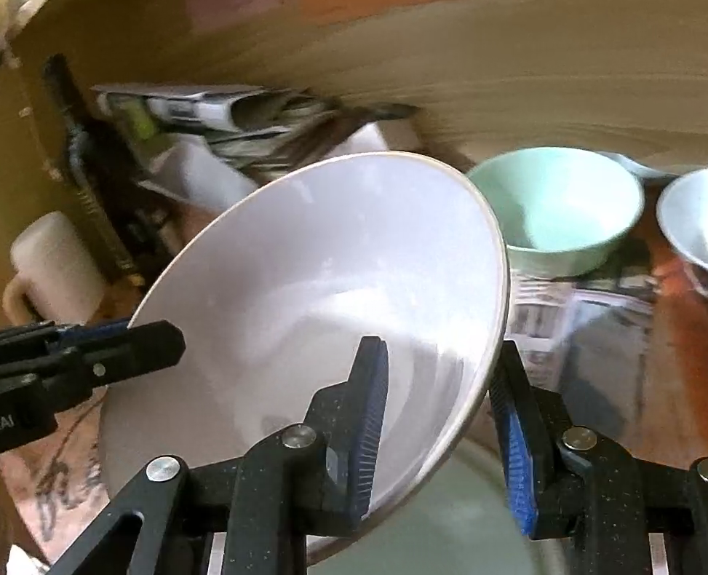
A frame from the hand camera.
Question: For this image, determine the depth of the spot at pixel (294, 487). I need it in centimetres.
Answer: Roughly 7.5 centimetres.

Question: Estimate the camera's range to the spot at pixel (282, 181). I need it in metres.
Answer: Roughly 0.183 metres.

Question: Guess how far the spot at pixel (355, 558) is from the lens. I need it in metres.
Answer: Roughly 0.191 metres.

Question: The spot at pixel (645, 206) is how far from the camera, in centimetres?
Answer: Roughly 32.0 centimetres.

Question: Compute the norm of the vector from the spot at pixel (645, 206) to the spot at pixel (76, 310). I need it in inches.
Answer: Roughly 22.1 inches.

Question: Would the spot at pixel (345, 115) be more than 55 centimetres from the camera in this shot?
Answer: No.

